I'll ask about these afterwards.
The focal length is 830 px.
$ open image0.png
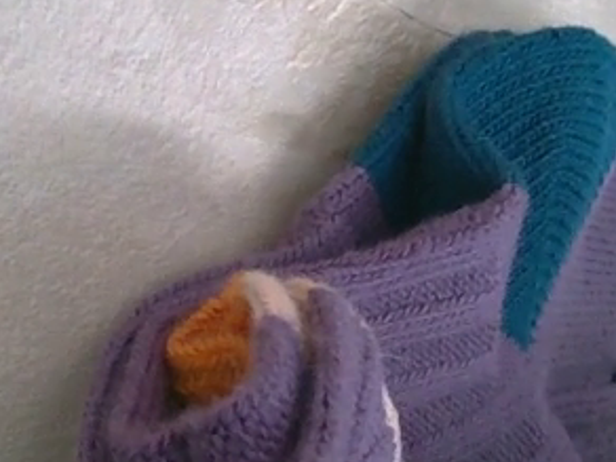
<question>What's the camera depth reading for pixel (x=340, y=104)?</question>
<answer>11.6cm.</answer>
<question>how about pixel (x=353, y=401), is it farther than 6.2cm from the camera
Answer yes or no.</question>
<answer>Yes.</answer>
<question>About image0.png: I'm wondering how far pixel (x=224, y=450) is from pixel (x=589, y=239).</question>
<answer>9.9cm.</answer>
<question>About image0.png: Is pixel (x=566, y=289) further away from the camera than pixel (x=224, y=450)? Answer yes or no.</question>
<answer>Yes.</answer>
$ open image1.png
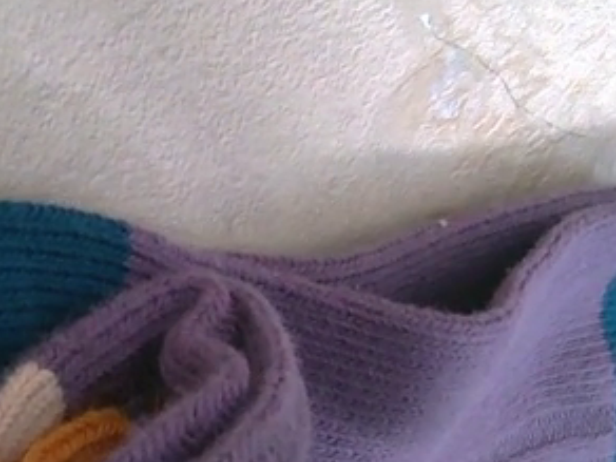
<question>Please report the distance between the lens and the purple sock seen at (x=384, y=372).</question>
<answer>11.1cm.</answer>
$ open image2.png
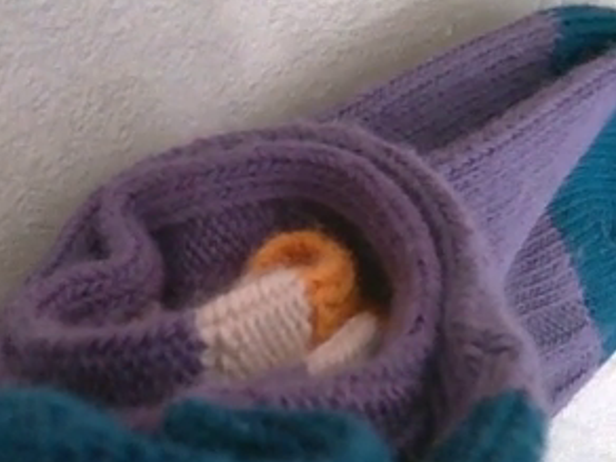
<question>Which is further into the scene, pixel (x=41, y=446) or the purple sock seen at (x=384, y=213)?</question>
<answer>The purple sock seen at (x=384, y=213).</answer>
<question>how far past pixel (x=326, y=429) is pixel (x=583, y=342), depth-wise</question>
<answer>7.9cm.</answer>
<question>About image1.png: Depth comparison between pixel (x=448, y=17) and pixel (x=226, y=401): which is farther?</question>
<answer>Pixel (x=448, y=17).</answer>
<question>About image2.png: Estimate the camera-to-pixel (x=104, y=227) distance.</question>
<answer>8.4cm.</answer>
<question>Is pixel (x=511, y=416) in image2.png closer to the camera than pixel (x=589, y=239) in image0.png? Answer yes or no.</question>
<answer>Yes.</answer>
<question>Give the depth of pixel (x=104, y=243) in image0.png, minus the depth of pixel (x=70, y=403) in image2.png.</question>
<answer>3.1cm.</answer>
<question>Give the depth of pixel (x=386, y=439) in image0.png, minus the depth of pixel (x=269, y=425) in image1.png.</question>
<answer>2.2cm.</answer>
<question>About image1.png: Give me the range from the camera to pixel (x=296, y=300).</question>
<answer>10.2cm.</answer>
